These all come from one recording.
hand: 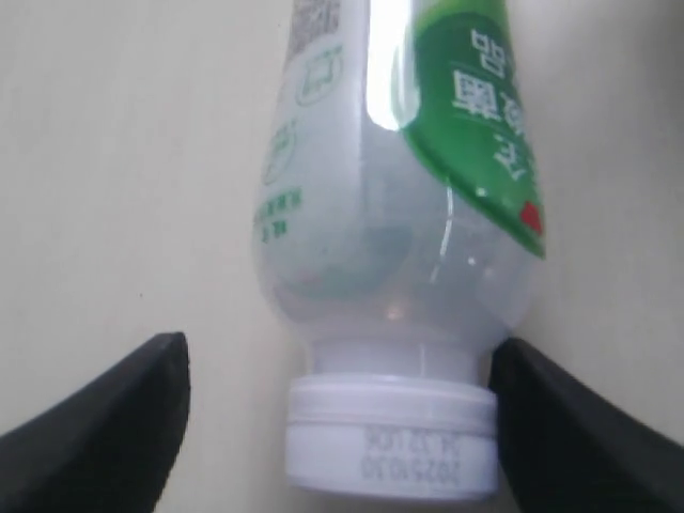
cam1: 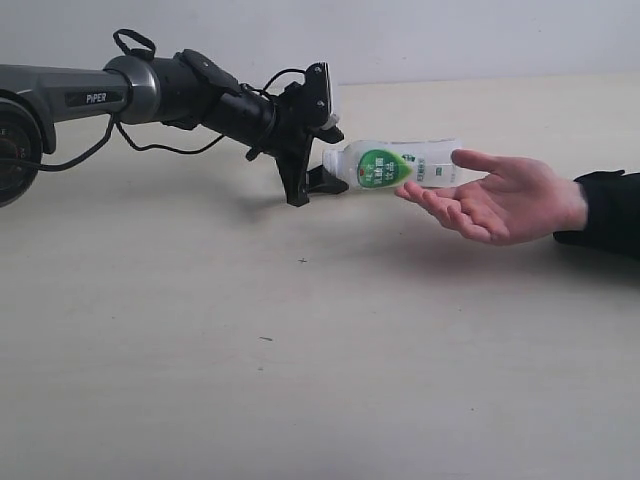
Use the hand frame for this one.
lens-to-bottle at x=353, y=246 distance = 9 cm
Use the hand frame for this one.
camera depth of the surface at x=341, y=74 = 10 cm
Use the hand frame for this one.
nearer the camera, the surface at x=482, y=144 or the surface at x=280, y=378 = The surface at x=482, y=144
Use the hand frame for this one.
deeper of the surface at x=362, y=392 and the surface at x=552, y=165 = The surface at x=552, y=165
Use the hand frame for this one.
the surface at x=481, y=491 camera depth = 9 cm
